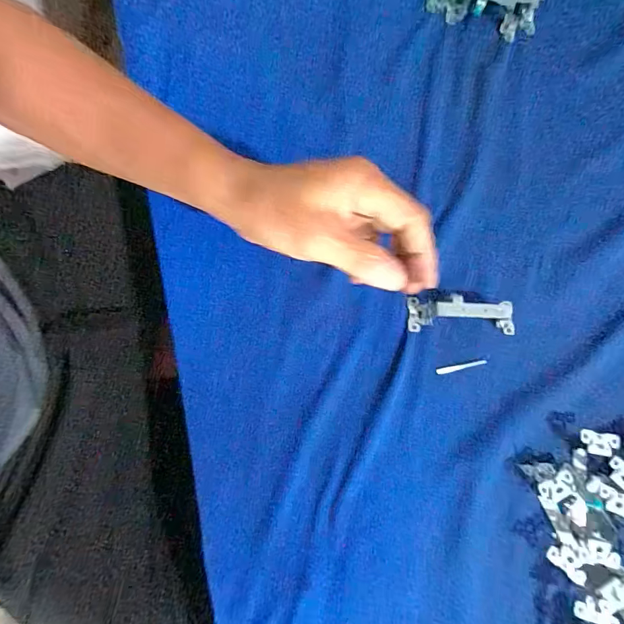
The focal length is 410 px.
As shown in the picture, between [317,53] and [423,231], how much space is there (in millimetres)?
413

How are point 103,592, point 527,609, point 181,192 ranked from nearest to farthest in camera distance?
point 181,192 → point 527,609 → point 103,592

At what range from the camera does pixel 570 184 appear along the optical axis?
0.450m

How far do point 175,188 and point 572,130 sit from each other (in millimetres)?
452

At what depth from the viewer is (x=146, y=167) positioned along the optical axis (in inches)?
11.21

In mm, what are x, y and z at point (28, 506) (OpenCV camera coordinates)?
(-281, 193, 420)

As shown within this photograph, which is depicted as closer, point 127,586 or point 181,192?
point 181,192

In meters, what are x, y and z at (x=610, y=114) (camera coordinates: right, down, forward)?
(0.350, -0.232, 0.461)

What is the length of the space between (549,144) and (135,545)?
2.074 feet

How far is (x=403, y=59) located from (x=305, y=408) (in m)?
0.430

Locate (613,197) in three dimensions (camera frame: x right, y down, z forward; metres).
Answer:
(0.337, -0.128, 0.440)

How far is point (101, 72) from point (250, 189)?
0.134 meters

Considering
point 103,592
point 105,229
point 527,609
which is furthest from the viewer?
point 105,229

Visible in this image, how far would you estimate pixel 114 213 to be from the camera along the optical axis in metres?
0.488

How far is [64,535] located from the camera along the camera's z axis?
422 mm

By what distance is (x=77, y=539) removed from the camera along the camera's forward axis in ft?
1.390

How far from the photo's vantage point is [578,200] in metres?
0.445

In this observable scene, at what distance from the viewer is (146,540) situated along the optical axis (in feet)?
1.434

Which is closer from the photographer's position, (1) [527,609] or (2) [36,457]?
(1) [527,609]

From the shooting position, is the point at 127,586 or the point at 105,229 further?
the point at 105,229

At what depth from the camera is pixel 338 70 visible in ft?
1.760

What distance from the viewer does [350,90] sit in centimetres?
54.4

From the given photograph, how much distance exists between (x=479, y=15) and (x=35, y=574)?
2.399ft
